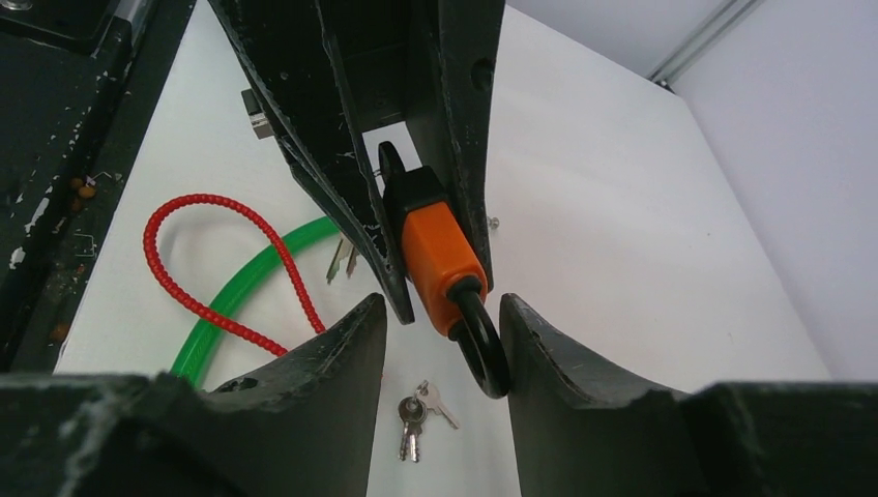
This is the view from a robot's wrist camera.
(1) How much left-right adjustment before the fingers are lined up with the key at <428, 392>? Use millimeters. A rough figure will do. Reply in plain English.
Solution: Close to 8 mm to the left.
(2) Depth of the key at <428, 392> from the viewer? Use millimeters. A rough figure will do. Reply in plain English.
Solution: Depth: 255 mm.
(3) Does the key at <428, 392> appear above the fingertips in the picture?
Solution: No.
